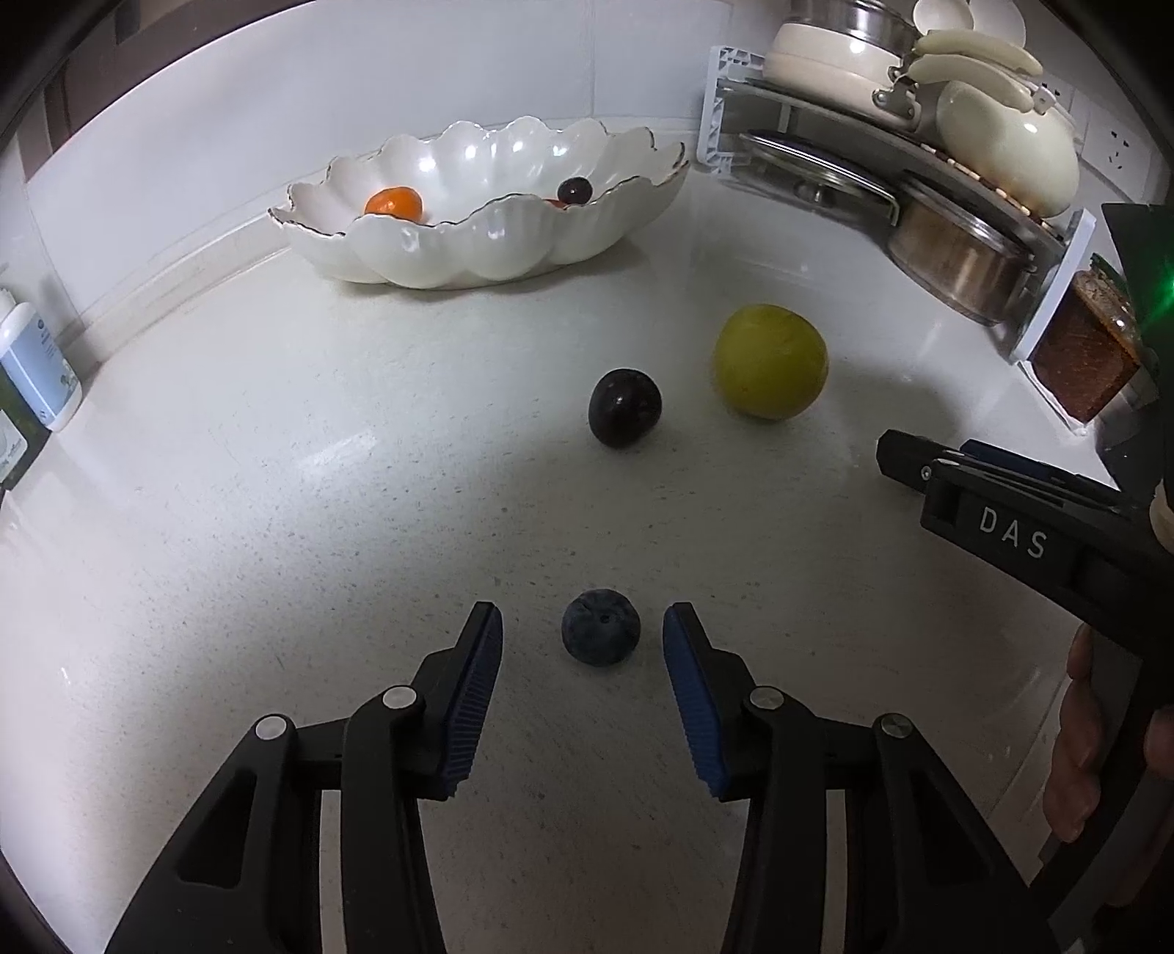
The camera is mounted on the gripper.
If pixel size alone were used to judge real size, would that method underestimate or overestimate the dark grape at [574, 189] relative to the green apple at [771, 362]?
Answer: underestimate
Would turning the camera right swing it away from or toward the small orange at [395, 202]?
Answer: away from
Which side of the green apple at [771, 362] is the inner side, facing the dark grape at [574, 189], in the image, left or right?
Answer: left
